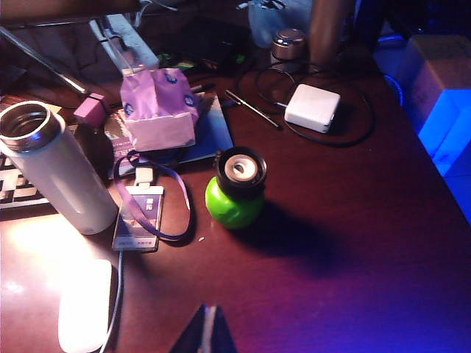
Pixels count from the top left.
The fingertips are 33.6 cm off the table.
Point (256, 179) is 10.7 cm above the table.
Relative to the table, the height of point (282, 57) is 3.8 cm.
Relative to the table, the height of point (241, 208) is 6.4 cm.
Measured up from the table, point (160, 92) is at 8.7 cm.
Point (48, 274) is 0.0 cm above the table.
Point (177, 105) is 7.2 cm above the table.
